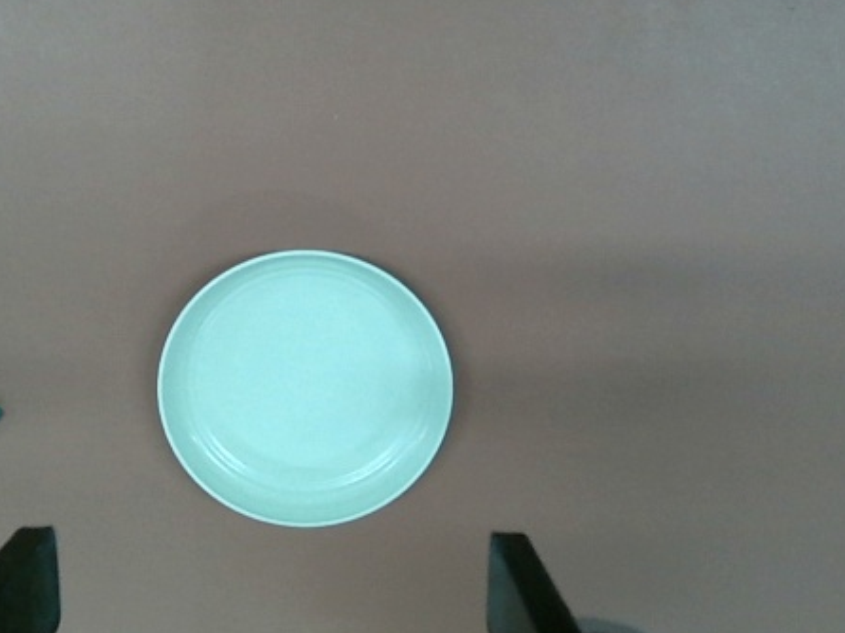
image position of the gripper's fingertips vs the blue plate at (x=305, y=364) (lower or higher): lower
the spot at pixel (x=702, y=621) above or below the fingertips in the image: below
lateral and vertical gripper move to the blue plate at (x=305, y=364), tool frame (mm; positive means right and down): [-2, 38]
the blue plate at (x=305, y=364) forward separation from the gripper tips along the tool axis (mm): 346
